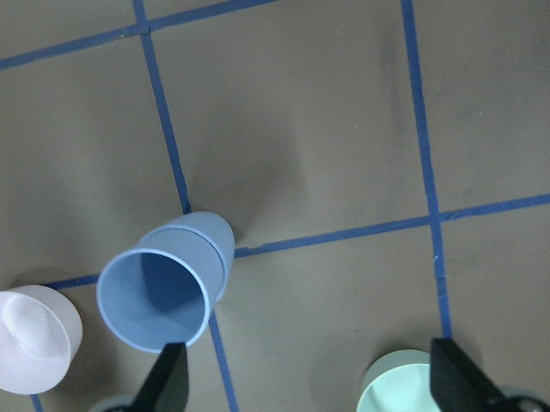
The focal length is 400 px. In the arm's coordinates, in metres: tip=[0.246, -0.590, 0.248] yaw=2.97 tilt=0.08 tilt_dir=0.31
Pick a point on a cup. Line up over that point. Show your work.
Cup: pixel (40, 325)
Where the gripper would land: (307, 225)
Error right in the picture: about -0.304 m
Error up in the picture: about -0.115 m
Picture right, in the arm's axes = (cos(yaw), sin(yaw)) = (cos(2.97), sin(2.97)) = (-0.985, 0.171)
Picture up, in the arm's axes = (-sin(yaw), cos(yaw)) = (-0.171, -0.985)
Move = error right * picture right + error up * picture up = -0.304 * (-0.985, 0.171) + (-0.115) * (-0.171, -0.985) = (0.319, 0.061) m
New position = tip + move = (0.246, -0.590) + (0.319, 0.061) = (0.565, -0.529) m
Length of the move = sqrt(0.319^2 + 0.061^2) = 0.325 m
Lined up before the move (within 0.02 m)? 0.325 >= 0.02, so no
